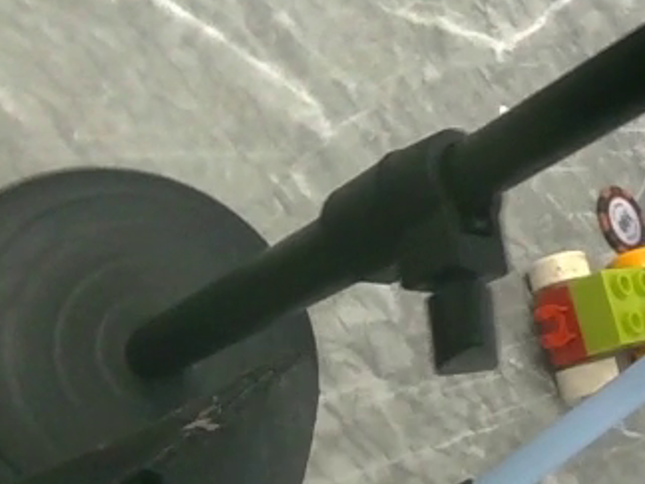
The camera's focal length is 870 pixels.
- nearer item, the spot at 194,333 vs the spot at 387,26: The spot at 194,333.
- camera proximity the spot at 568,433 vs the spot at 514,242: The spot at 568,433.
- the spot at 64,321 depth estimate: 24.7 centimeters.
